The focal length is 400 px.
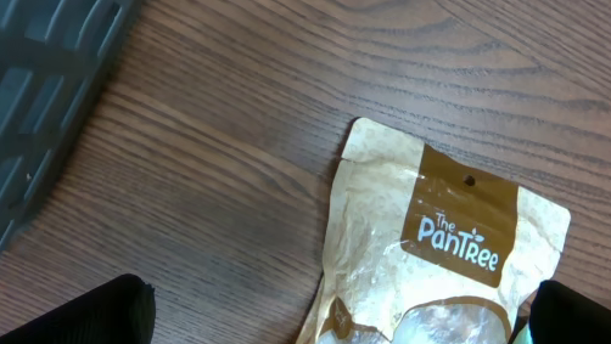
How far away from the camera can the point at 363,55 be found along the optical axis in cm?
22.9

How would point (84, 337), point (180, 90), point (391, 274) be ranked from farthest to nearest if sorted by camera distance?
point (180, 90) → point (391, 274) → point (84, 337)

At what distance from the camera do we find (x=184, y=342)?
9.77 inches

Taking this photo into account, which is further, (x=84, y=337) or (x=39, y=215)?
(x=39, y=215)

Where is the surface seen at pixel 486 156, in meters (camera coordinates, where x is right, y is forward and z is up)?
(0.112, 0.237, 0.010)

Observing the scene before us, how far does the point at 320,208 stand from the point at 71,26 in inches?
5.95

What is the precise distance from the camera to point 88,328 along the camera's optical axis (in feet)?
0.259

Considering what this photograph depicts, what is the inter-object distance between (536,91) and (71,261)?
297 millimetres

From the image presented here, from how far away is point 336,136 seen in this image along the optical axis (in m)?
0.234

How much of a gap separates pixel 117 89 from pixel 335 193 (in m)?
0.136

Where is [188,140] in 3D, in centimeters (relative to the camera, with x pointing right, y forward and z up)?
(-6.7, 23.4, 1.8)

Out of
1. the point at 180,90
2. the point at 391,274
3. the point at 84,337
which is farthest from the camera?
the point at 180,90

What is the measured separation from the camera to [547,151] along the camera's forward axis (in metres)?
0.237

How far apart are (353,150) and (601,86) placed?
0.166m

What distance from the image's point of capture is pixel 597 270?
247mm

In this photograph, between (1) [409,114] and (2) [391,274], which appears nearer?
(2) [391,274]

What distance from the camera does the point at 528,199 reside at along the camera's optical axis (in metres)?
0.236

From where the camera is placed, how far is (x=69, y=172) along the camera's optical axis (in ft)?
0.771

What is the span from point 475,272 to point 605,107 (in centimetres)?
13.9

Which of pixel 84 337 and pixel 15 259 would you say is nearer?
pixel 84 337

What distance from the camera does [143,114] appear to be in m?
0.232

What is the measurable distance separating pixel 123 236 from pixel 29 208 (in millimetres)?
48

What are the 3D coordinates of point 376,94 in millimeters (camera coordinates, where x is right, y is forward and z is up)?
(43, 232, 46)
